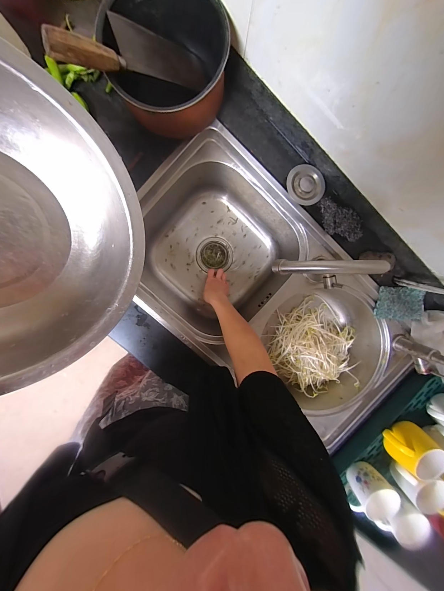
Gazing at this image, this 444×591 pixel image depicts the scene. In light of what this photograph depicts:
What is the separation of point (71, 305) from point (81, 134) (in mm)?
225

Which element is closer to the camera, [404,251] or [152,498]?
[152,498]

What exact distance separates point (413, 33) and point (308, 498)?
1.479 feet

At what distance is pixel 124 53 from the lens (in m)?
0.367

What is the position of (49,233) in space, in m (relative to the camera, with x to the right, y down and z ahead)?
(-0.246, -0.089, 0.337)

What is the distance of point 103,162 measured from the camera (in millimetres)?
287

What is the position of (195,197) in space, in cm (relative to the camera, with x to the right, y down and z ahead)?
(-7.3, -27.2, 64.6)

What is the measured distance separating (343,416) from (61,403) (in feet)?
5.174

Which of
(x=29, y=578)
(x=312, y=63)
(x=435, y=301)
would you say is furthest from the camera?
(x=435, y=301)

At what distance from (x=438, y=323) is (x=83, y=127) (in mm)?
731

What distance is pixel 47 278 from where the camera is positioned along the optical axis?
0.348 meters

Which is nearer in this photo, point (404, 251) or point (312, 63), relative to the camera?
point (312, 63)

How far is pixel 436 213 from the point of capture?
377mm

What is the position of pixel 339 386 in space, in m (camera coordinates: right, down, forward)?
(0.331, 0.256, 0.644)

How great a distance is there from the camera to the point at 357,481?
0.521 meters

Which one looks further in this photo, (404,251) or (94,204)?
(404,251)

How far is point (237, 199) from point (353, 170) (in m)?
0.293

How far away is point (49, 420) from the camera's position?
1.421 meters

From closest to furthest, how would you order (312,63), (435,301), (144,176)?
(312,63)
(144,176)
(435,301)

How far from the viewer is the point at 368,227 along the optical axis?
1.657 ft

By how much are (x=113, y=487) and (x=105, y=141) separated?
375mm

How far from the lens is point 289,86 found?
389 mm

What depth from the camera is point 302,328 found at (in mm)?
670
